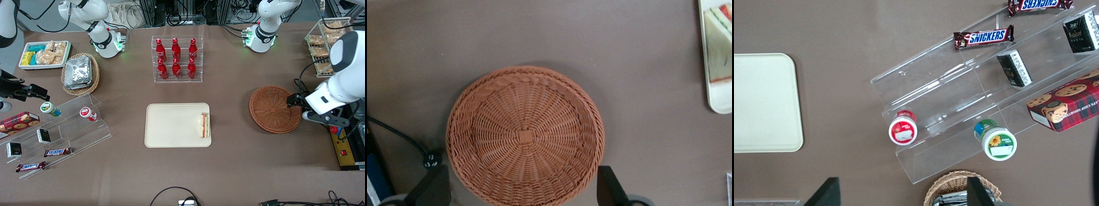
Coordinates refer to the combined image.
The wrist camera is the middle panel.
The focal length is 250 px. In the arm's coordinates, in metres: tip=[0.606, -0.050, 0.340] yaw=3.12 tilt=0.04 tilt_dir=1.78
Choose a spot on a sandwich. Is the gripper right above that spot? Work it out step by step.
Sandwich: pixel (727, 45)
Going straight down, the gripper lands at: (535, 81)
Error right in the picture: about 0.335 m
Error up in the picture: about 0.065 m
Picture right, in the arm's axes = (cos(yaw), sin(yaw)) = (cos(3.12), sin(3.12)) = (-1.000, 0.022)
Picture up, in the arm's axes = (-sin(yaw), cos(yaw)) = (-0.022, -1.000)
Move = error right * picture right + error up * picture up = 0.335 * (-1.000, 0.022) + 0.065 * (-0.022, -1.000) = (-0.336, -0.058) m
New position = tip + move = (0.606, -0.050) + (-0.336, -0.058) = (0.270, -0.108) m
Distance to move = sqrt((-0.336)^2 + (-0.058)^2) = 0.341 m
Lined up (within 0.02 m)? 0.341 >= 0.02, so no
